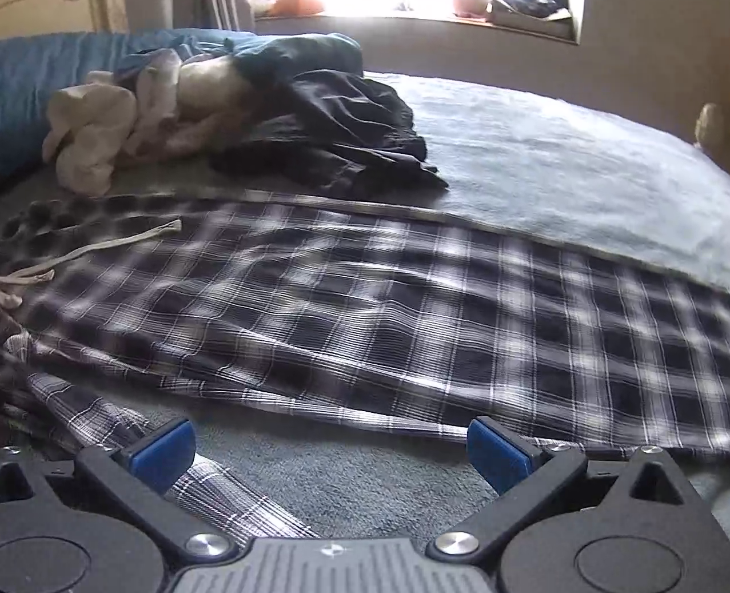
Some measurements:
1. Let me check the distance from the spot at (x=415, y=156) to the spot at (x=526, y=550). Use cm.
Just about 55.9 cm.
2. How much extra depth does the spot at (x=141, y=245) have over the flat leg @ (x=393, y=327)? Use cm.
Around 8.8 cm deeper.
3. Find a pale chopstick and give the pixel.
The camera can't see the pale chopstick from here.
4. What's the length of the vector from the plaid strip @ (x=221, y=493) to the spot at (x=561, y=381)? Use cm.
I'd say 24.5 cm.
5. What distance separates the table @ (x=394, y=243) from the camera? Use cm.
I don't see the table anywhere in the frame.
